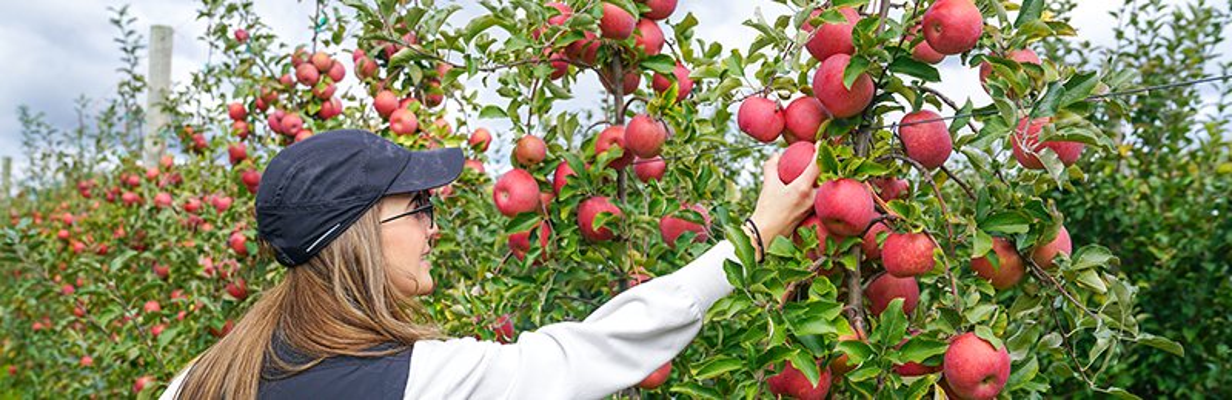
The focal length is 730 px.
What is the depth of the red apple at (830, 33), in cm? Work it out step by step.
Endpoints: (805, 21), (859, 20)
Physical size ≈ 9.2 cm
Size in pixels = √((859 − 805)² + (21 − 20)²) = 54 px
Distance = focal length × physical size ÷ size in pixels = 730 × 9.2 ÷ 54 = 124.4 cm
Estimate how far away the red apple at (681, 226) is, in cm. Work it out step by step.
Endpoints: (659, 220), (710, 220)
Physical size ≈ 11.1 cm
Size in pixels = 710 − 659 = 51 px
Distance = focal length × physical size ÷ size in pixels = 730 × 11.1 ÷ 51 = 158.9 cm
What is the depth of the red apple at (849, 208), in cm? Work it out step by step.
Endpoints: (813, 208), (875, 208)
Physical size ≈ 9.5 cm
Size in pixels = 875 − 813 = 62 px
Distance = focal length × physical size ÷ size in pixels = 730 × 9.5 ÷ 62 = 111.9 cm
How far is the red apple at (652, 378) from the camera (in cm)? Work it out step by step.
Endpoints: (636, 387), (671, 361)
Physical size ≈ 9.9 cm
Size in pixels = √((671 − 636)² + (387 − 361)²) = 44 px
Distance = focal length × physical size ÷ size in pixels = 730 × 9.9 ÷ 44 = 164.2 cm
